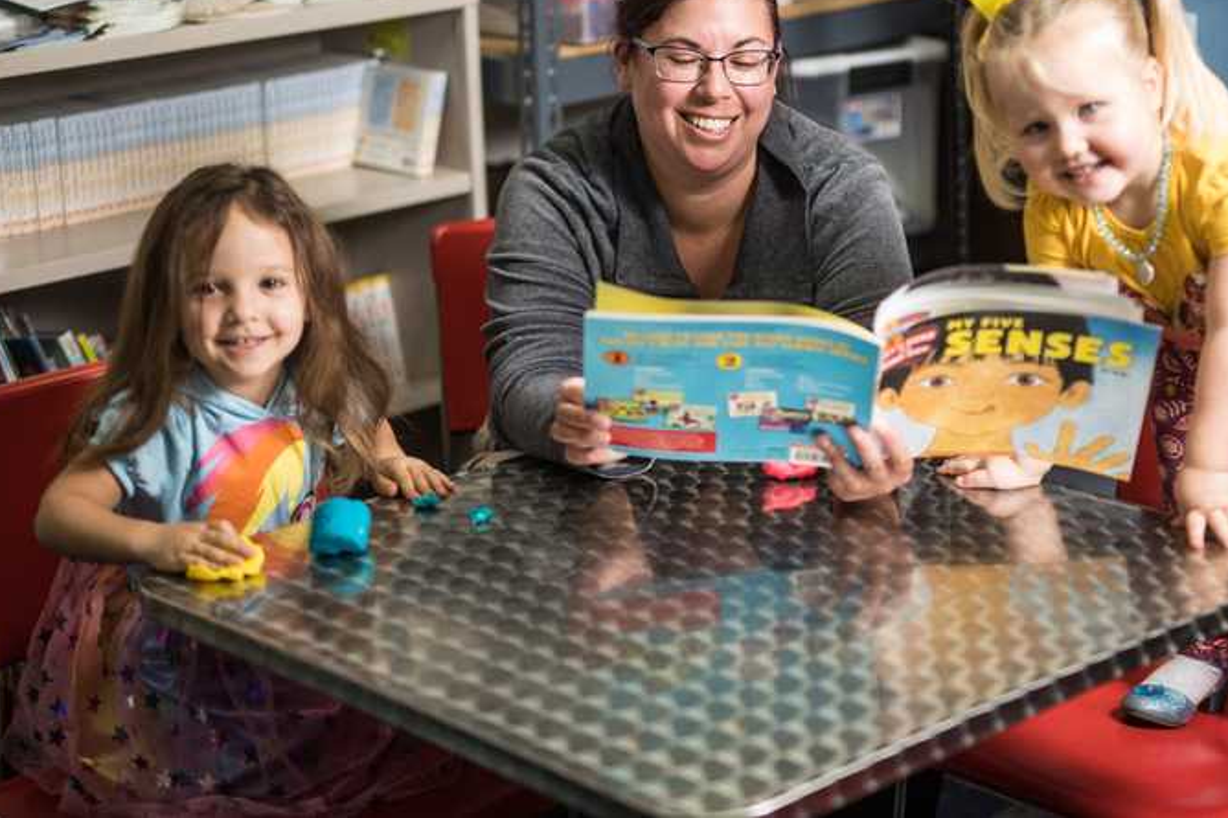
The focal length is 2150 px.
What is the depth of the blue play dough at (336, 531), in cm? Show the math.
Endpoints: (310, 527), (372, 527)
True span ≈ 4.7 cm
Apparent span = 372 − 310 = 62 px
Depth = focal length × true span ÷ apparent span = 2150 × 4.7 ÷ 62 = 163.0 cm
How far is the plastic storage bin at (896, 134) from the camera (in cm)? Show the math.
Endpoints: (916, 36), (916, 237)
True span ≈ 33.8 cm
Apparent span = 237 − 36 = 201 px
Depth = focal length × true span ÷ apparent span = 2150 × 33.8 ÷ 201 = 361.5 cm
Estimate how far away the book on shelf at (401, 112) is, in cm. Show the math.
Endpoints: (409, 64), (393, 172)
True span ≈ 15.8 cm
Apparent span = √((409 − 393)² + (172 − 64)²) = 109 px
Depth = focal length × true span ÷ apparent span = 2150 × 15.8 ÷ 109 = 311.7 cm
